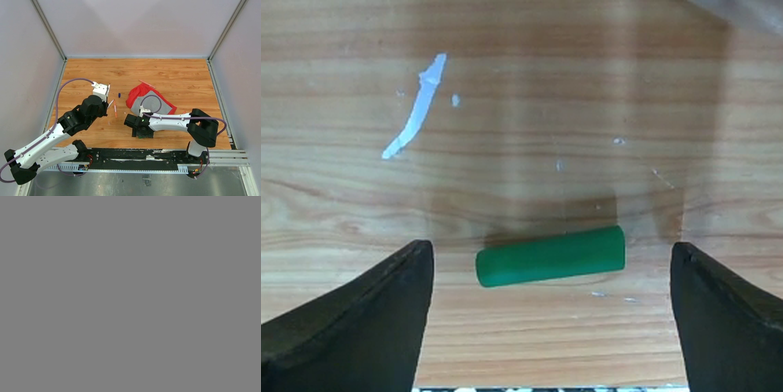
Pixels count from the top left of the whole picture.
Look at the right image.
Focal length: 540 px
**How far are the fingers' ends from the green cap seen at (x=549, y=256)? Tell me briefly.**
Looks like 0.005 m.

